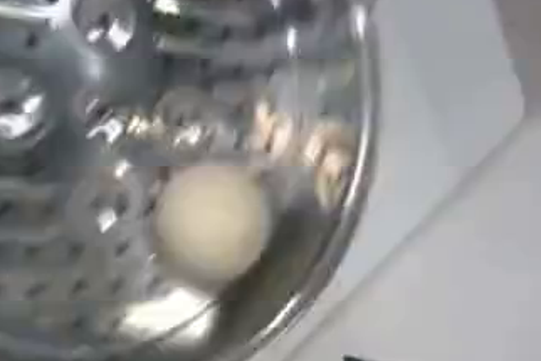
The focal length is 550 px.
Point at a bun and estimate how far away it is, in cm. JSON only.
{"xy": [210, 224], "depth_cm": 31.9}
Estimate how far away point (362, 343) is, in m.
0.563
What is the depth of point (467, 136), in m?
0.676
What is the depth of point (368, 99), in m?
0.319
